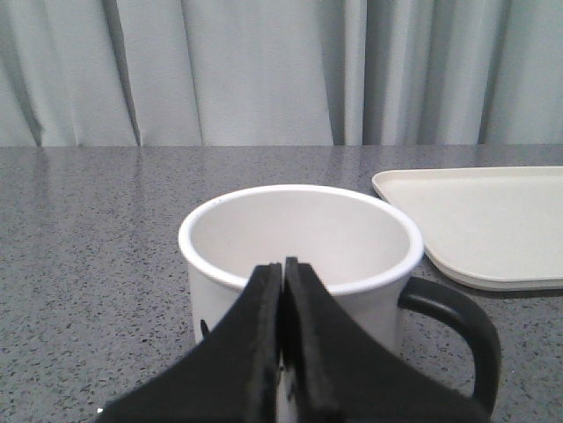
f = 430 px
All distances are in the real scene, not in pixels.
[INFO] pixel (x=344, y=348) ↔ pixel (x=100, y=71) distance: 59 centimeters
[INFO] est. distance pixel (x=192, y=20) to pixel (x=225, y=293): 51 centimeters
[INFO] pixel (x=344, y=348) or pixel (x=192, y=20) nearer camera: pixel (x=344, y=348)
